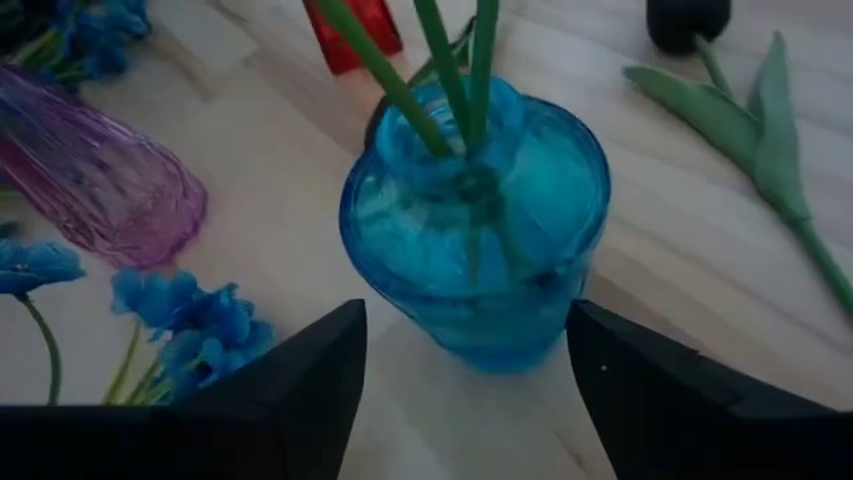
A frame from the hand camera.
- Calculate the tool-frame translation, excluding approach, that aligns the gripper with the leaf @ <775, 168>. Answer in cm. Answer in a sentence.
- It's 12.4 centimetres right and 2.4 centimetres up in the gripper's frame.
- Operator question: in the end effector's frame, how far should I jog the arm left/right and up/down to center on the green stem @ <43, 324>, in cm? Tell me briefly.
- Go 22.0 centimetres left and 6.7 centimetres down.
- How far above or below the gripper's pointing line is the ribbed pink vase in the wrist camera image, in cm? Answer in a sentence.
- Measured in the wrist cam image, the ribbed pink vase's vertical distance from the end effector's aim line is 1.1 centimetres up.
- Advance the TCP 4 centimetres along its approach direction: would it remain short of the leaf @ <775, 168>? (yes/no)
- yes
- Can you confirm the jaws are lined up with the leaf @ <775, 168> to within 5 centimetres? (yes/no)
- no
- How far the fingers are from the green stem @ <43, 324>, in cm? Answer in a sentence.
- Measured from the fingertips, the green stem @ <43, 324> is 25.3 centimetres away.
